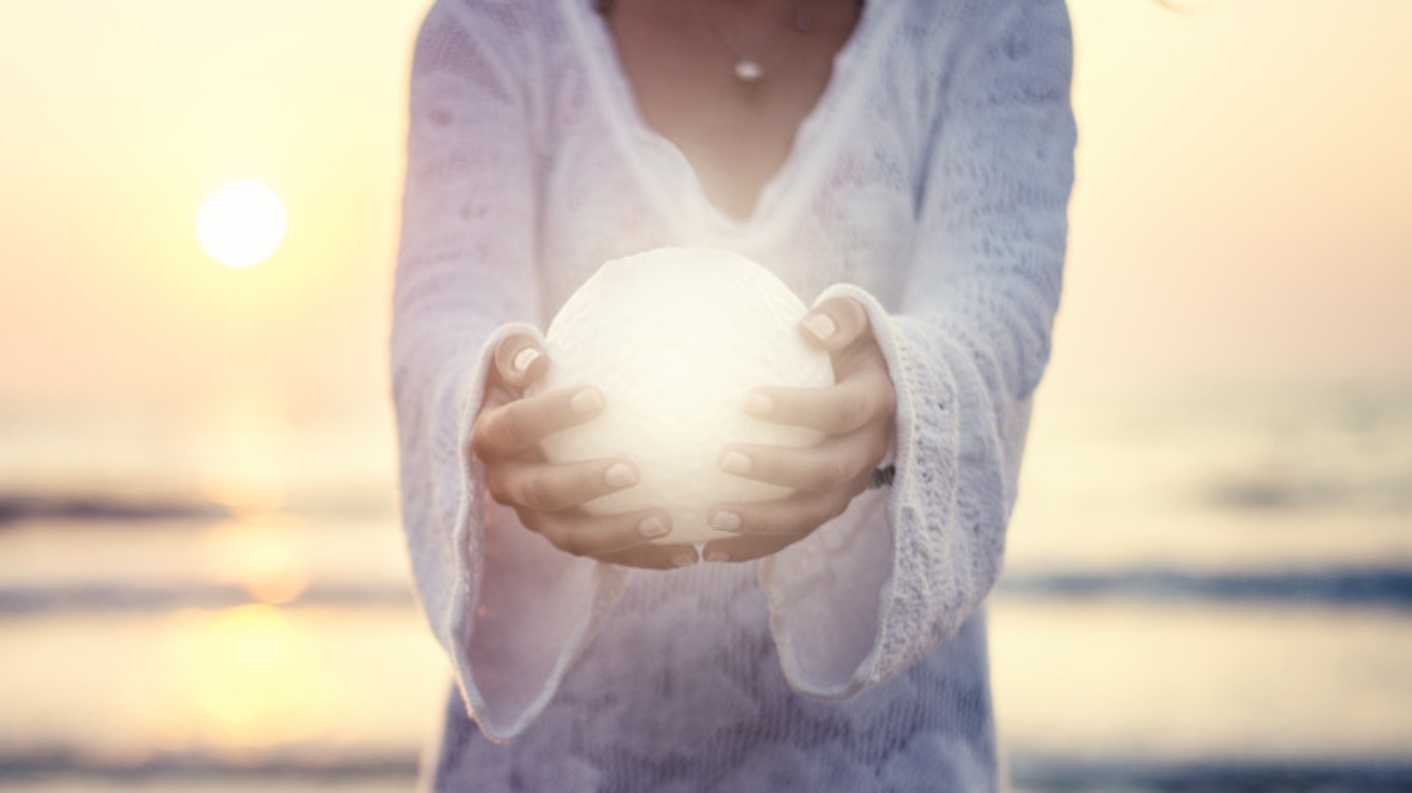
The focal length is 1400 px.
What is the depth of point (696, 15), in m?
0.902
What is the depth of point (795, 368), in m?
0.721
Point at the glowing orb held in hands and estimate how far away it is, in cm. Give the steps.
Pixel: (679, 375)
Opposite edges: (665, 538), (697, 248)
Span in pixels = sqrt((697 - 665)**2 + (538 - 248)**2) = 292 px
Actual span ~ 15.0 cm
Distance from the camera = focal length * actual span / span in pixels = 1400 * 15.0 / 292 = 71.9 cm
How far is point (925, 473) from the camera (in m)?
0.701
